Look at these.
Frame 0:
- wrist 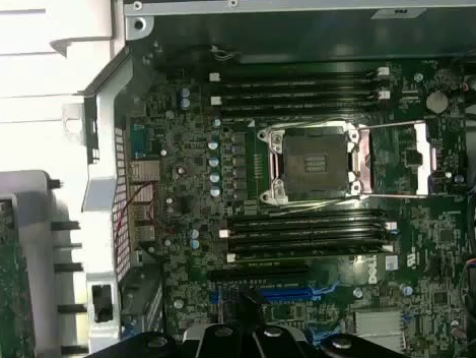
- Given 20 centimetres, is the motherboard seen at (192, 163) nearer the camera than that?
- No
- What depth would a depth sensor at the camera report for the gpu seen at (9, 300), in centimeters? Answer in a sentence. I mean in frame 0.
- The camera is 30.4 centimetres from the gpu seen at (9, 300).
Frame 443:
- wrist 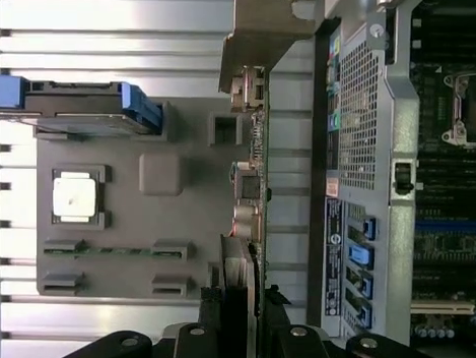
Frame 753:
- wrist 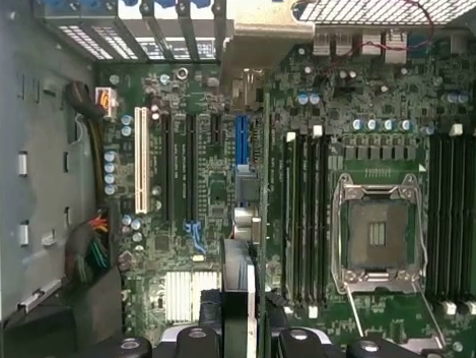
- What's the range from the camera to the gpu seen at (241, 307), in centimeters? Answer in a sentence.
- I'd say 13.2 centimetres.
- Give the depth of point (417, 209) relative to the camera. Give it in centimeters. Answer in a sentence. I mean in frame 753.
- The depth is 34.3 centimetres.
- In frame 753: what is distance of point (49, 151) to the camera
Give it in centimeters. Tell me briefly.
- Roughly 24.8 centimetres from the viewpoint.
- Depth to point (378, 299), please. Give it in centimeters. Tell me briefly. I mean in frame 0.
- About 37.2 centimetres from the camera.
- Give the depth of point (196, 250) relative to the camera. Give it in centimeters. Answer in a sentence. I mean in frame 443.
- The depth is 41.8 centimetres.
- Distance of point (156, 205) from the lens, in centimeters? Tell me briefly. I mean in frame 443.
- Maybe 41.4 centimetres.
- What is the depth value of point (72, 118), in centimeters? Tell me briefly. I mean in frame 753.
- Estimated at 28.6 centimetres.
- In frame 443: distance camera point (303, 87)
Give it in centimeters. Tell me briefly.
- Maybe 41.8 centimetres.
